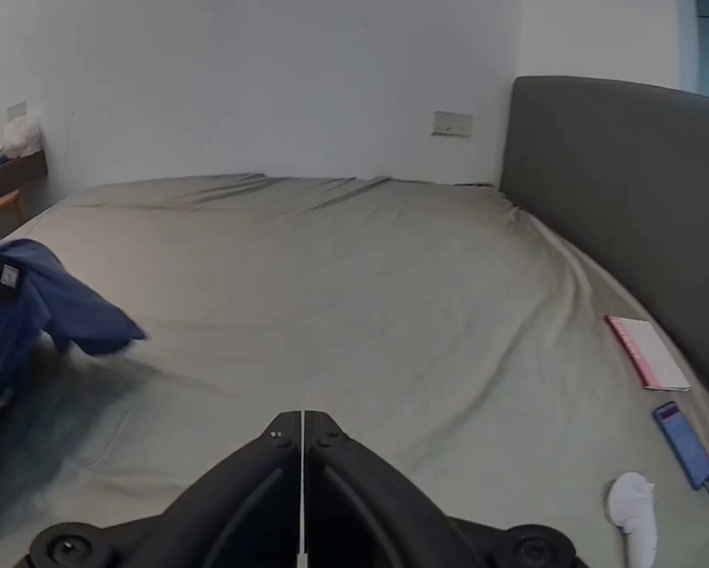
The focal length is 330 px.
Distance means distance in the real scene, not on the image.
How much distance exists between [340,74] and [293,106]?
231mm

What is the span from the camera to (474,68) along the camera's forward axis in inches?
45.02

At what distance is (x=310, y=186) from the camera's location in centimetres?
121.0

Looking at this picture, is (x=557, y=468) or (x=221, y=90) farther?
(x=221, y=90)

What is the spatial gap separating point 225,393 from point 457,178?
1319 mm

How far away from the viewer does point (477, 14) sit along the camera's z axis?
3.347 ft

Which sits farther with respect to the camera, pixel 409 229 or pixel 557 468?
pixel 409 229

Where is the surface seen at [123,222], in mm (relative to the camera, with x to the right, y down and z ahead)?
(-722, -193, 866)

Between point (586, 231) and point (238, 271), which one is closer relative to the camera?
point (238, 271)

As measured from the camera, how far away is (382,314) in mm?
573

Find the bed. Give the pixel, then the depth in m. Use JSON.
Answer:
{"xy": [348, 296], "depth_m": 0.612}

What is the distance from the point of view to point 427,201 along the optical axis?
1136 mm

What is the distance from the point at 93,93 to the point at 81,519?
1.656 m

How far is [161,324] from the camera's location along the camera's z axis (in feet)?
1.621

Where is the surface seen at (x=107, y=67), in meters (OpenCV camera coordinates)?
(-1.049, -0.968, 0.981)

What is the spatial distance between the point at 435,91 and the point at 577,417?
1246mm

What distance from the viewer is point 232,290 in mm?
603

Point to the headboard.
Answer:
[652, 213]

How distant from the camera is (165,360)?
430mm
